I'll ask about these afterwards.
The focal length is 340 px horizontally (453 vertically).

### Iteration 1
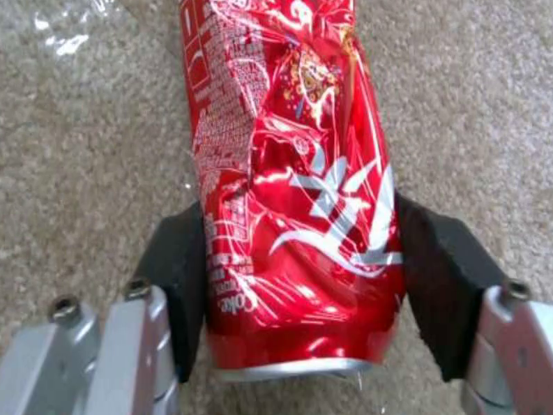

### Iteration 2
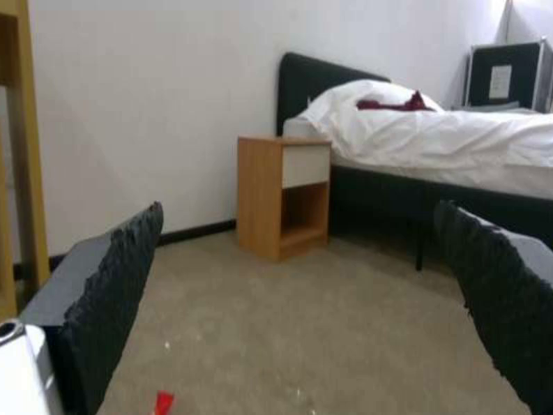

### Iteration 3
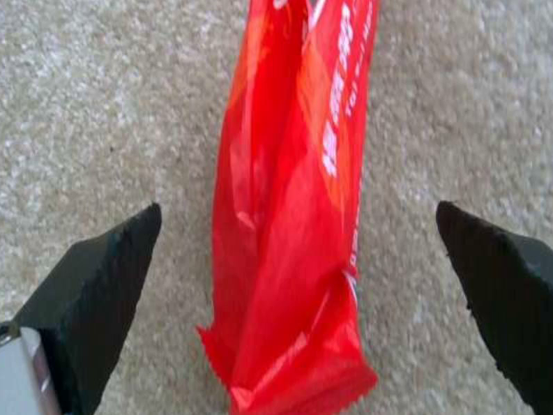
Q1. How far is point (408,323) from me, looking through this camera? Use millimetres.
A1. roughly 136 mm

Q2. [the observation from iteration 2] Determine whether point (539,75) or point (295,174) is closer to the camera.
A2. point (295,174)

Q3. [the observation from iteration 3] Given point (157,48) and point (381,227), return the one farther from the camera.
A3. point (157,48)

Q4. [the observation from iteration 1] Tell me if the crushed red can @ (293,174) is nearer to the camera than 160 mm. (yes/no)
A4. yes

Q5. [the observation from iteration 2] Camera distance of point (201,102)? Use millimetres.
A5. roughly 1786 mm

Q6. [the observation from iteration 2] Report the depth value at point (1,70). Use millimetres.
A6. roughly 1089 mm

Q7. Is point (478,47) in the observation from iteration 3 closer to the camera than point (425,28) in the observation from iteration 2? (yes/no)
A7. yes

